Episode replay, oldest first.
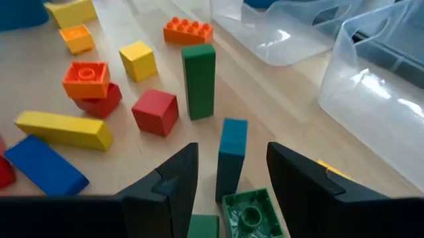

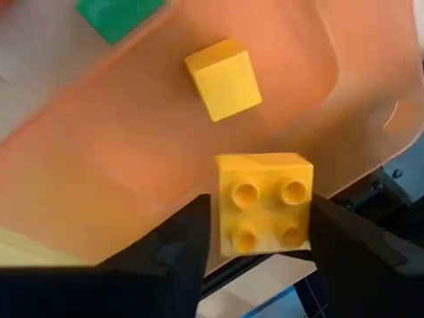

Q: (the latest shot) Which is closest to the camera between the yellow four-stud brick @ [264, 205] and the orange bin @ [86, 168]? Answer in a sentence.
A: That's the yellow four-stud brick.
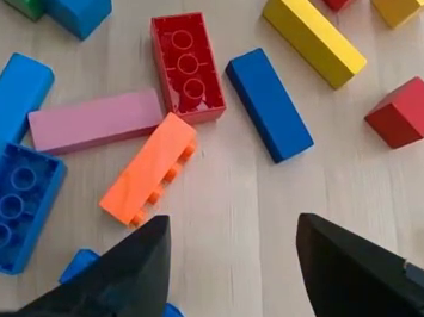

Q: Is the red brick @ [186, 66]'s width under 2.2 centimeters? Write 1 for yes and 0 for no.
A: 0
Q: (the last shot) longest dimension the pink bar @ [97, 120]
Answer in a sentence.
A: I'd put the pink bar @ [97, 120] at 7.5 centimeters.
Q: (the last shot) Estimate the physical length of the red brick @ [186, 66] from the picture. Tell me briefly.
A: 6.8 centimeters or so.
